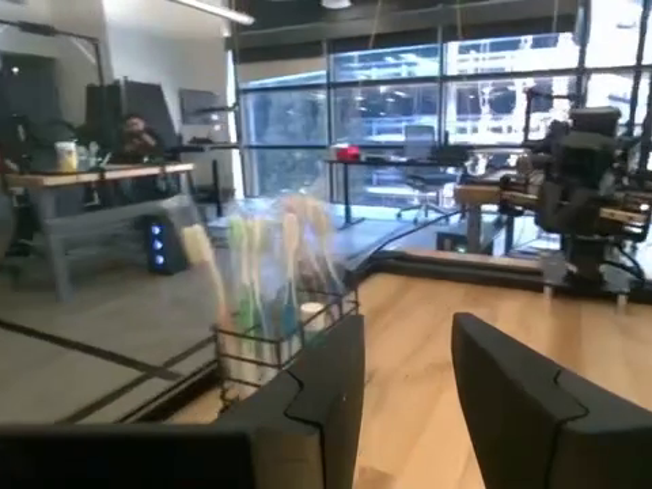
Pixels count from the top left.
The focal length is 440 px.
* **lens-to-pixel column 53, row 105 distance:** 4.04 m
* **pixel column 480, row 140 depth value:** 4.13 m
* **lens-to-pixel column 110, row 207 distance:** 3.55 m
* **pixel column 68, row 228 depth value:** 3.16 m
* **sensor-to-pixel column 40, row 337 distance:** 2.60 m
